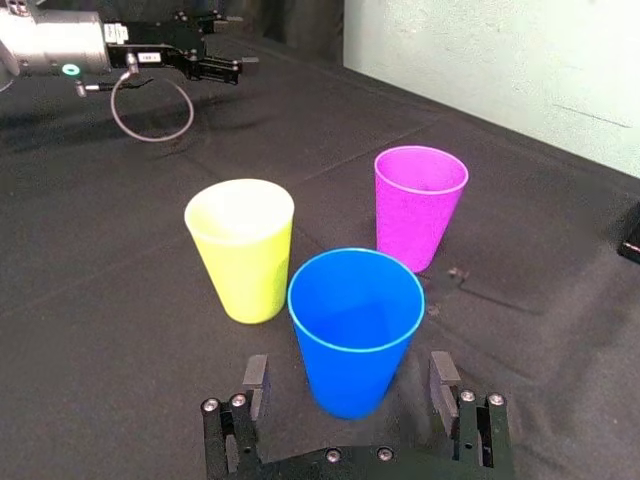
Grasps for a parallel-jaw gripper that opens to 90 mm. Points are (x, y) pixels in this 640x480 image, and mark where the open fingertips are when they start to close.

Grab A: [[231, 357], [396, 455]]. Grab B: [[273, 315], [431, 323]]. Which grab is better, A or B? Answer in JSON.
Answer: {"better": "B", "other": "slips"}

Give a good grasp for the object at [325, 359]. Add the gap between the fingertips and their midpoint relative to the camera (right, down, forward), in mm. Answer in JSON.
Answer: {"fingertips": [[271, 321], [435, 340]], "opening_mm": 85, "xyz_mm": [15, 43, 203]}

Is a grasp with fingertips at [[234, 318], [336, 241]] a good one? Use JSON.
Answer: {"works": false, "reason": "slips"}

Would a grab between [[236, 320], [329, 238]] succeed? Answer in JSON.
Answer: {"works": false, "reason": "slips"}

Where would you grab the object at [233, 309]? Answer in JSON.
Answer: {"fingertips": [[177, 256], [311, 236]]}

